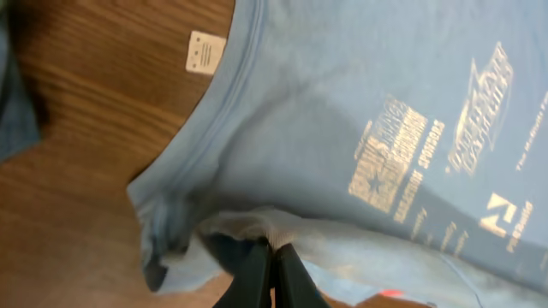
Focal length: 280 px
3D distance between point <235, 100> and point <39, 207> (metres)	0.144
camera depth of point <304, 281> (metres)	0.063
viewer distance to point <39, 207> (metres)	0.175
spatial distance point <503, 280> to point <139, 30> (metres)	0.422
estimated depth of point <405, 117> (metres)	0.242
which nearer point <503, 280> or point <235, 100>	point <235, 100>
depth at point <194, 138> (metres)	0.196
